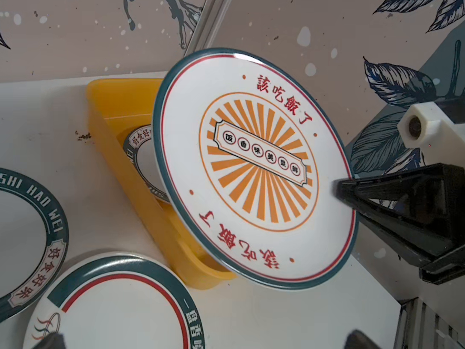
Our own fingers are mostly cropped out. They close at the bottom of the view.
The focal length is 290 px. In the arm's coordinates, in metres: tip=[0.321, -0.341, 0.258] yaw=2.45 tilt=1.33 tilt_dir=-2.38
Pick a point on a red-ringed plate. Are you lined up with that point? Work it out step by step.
Red-ringed plate: pixel (122, 347)
Spot straight below the gripper: below the image
Error right in the image ≈ 0.018 m
Error up in the image ≈ 0.081 m
Image right, in the arm's axes = (cos(yaw), sin(yaw)) = (cos(2.45), sin(2.45)) = (-0.770, 0.638)
Image up, in the arm's axes = (-sin(yaw), cos(yaw)) = (-0.638, -0.770)
Move = error right × image right + error up × image up = 0.018 × (-0.770, 0.638) + 0.081 × (-0.638, -0.770) = (-0.066, -0.051) m
Goal = tip + move = (0.321, -0.341) + (-0.066, -0.051) = (0.255, -0.392) m
Distance to move = √((-0.066)² + (-0.051)²) = 0.083 m
Lined up (within 0.02 m)? 0.083 ≥ 0.02, so no
